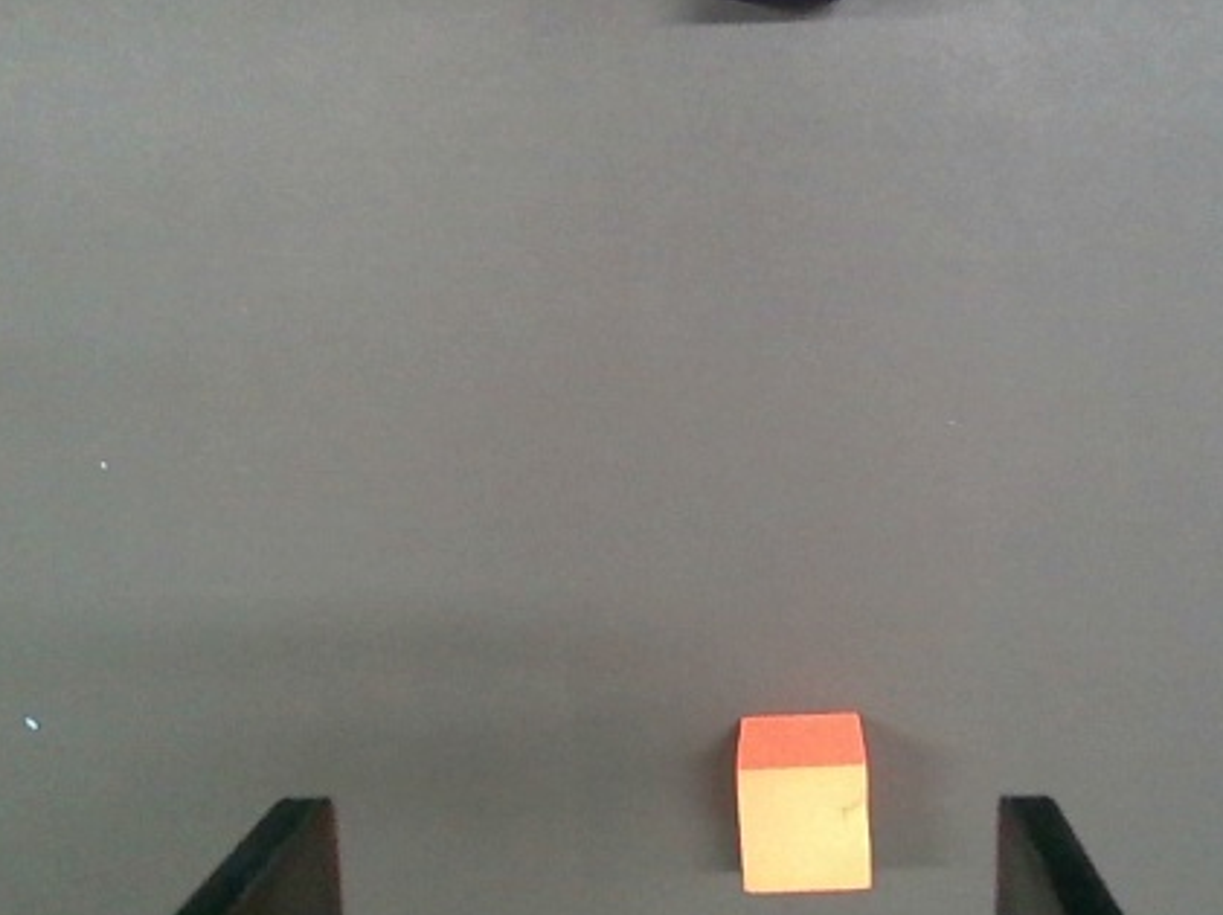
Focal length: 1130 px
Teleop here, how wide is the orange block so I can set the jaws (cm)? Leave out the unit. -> 6.0
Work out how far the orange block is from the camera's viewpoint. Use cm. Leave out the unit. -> 52.7
